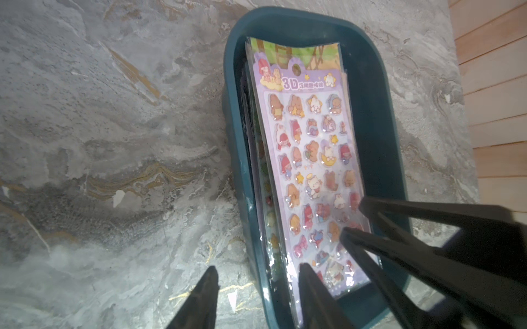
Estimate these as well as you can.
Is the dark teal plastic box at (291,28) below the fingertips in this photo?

No.

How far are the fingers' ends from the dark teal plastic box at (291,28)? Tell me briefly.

About 6.4 inches straight-line.

